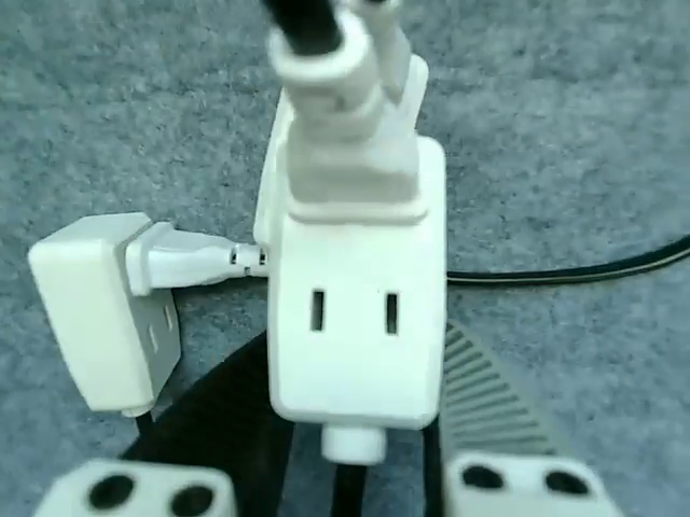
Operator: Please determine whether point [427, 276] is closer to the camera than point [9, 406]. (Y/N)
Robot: Y.
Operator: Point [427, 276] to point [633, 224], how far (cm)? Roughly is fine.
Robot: 7 centimeters.
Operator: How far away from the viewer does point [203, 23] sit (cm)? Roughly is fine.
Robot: 12 centimeters.
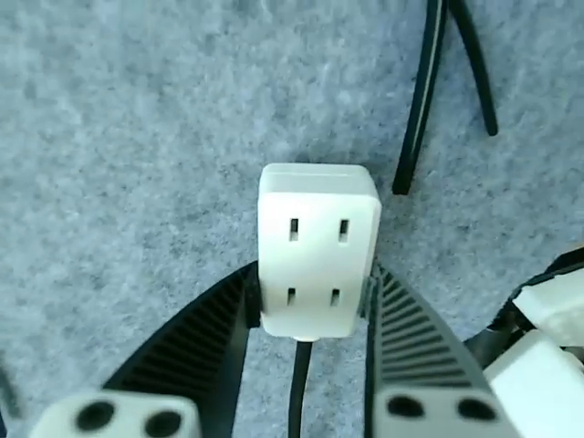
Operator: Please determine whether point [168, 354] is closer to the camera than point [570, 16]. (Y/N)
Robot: Y.
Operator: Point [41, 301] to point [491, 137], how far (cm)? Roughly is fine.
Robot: 15 centimeters.
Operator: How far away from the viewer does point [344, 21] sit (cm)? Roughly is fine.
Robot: 10 centimeters.
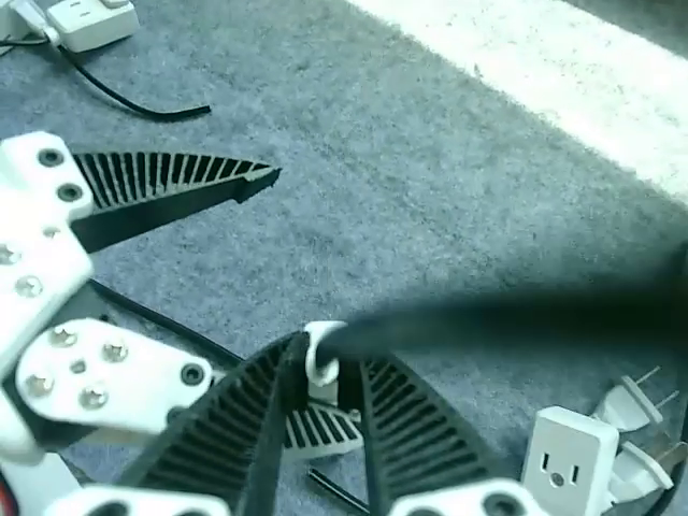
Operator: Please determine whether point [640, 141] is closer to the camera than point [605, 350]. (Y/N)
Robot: N.
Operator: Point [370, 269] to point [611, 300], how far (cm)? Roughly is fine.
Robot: 12 centimeters.
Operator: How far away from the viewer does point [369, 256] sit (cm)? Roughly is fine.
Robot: 26 centimeters.
